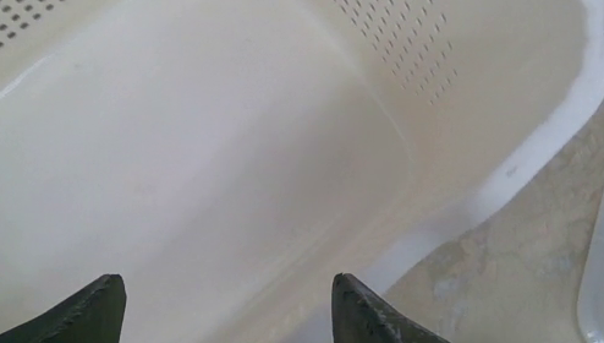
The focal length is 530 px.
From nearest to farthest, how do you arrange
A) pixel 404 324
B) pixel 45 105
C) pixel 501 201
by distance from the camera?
1. pixel 404 324
2. pixel 501 201
3. pixel 45 105

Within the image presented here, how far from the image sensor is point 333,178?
35.7cm

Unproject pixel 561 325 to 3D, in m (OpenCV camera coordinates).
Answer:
(0.162, 0.097, 0.339)

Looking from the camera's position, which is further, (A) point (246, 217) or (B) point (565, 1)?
(A) point (246, 217)

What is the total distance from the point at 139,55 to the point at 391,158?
0.19 meters

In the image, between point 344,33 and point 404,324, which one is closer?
point 404,324

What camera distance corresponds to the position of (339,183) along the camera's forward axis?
14.04 inches

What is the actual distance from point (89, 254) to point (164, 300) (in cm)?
6.1

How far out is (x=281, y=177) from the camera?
1.172 ft

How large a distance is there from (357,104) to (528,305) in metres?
0.17

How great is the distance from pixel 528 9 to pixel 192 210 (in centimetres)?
23.5

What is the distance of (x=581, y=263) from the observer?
347 mm

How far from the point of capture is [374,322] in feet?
0.34

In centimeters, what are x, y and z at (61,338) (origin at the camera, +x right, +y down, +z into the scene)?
(-4.4, 3.1, 9.2)

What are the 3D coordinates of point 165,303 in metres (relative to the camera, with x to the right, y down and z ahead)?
(-0.091, 0.087, 0.339)

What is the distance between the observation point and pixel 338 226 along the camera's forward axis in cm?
35.1

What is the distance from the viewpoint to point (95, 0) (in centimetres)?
36.4

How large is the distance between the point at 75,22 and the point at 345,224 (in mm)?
238

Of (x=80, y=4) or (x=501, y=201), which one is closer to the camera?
(x=501, y=201)

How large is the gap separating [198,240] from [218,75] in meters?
0.12

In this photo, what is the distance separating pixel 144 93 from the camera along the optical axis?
0.37 m

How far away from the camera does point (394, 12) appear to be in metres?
0.29

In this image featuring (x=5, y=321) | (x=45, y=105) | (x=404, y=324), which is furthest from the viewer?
(x=45, y=105)
